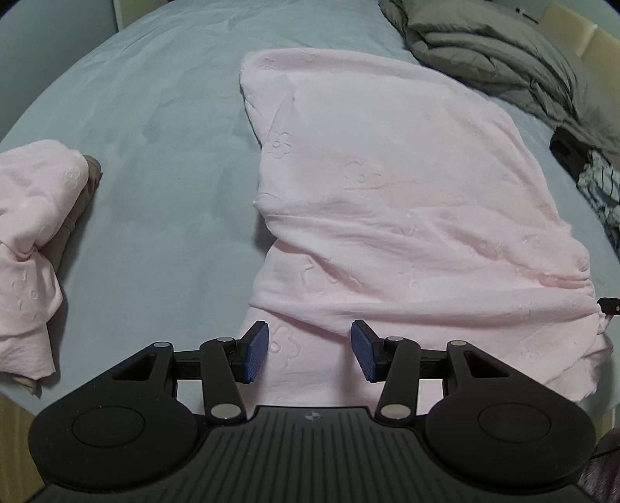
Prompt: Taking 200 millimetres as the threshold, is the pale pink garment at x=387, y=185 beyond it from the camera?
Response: yes

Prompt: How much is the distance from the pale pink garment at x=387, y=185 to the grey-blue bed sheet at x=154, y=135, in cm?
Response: 28.4 centimetres

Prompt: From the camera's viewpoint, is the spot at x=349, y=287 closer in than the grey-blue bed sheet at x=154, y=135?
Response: yes

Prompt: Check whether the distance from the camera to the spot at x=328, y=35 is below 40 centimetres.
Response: no

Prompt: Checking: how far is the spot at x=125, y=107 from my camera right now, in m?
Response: 0.326 metres

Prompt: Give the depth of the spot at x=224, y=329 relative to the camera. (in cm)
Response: 21.1 centimetres

